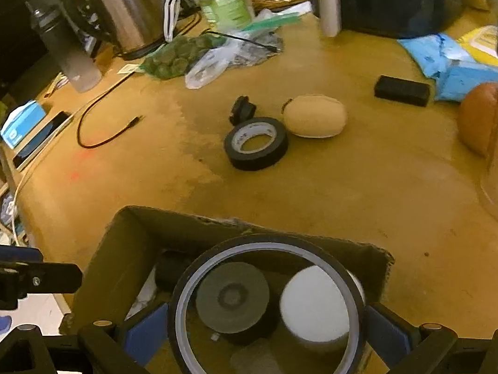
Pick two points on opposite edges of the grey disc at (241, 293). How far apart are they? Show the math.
Physical size ≈ 5.9 cm
Edges: (196, 309), (268, 285)
Size in pixels = √((268 - 196)² + (309 - 285)²) = 76 px
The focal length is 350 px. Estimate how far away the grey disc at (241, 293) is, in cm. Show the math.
Distance = focal length × physical size / size in pixels = 350 × 5.9 / 76 = 27.2 cm
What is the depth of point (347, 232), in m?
0.311
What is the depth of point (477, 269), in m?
0.257
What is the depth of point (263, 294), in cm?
25.2
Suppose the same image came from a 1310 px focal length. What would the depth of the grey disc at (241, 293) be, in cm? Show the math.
Distance = focal length × physical size / size in pixels = 1310 × 5.9 / 76 = 101.7 cm
